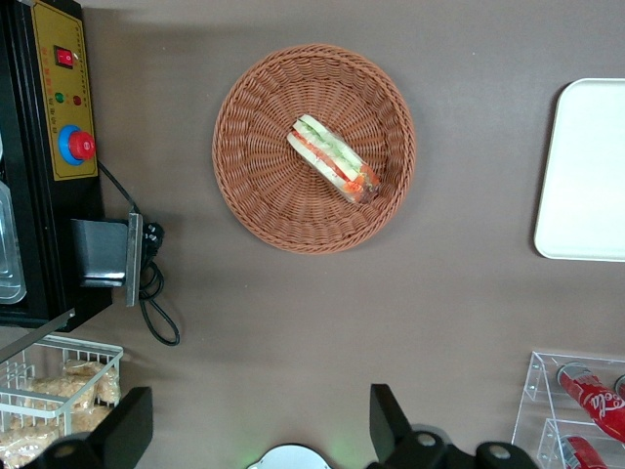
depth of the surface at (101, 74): 23.5 in
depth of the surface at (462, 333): 25.4 in
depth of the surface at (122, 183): 25.0 in
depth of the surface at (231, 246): 25.4 in
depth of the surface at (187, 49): 22.7 in
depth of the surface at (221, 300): 26.4 in
